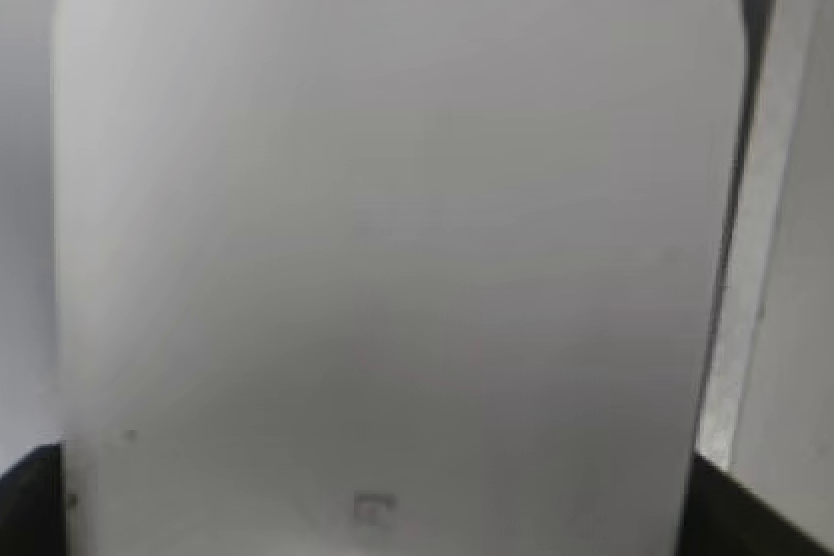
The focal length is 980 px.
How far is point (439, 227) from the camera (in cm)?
9.2
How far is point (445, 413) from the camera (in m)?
0.096
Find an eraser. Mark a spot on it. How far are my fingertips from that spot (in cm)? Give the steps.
Where the fingertips would meet: pixel (349, 503), depth ≈ 12.1 cm
Eraser: pixel (385, 357), depth ≈ 9.5 cm
Forward = object depth - fingertip depth = 9.5 - 12.1 = -2.6 cm
Right of the fingertips ≈ 0.4 cm
Down from the fingertips ≈ -2.0 cm
Distance = sqrt(forward^2 + right^2 + down^2) = sqrt((-2.6)^2 + 0.4^2 + (-2.0)^2) = 3.3 cm
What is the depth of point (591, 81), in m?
0.089
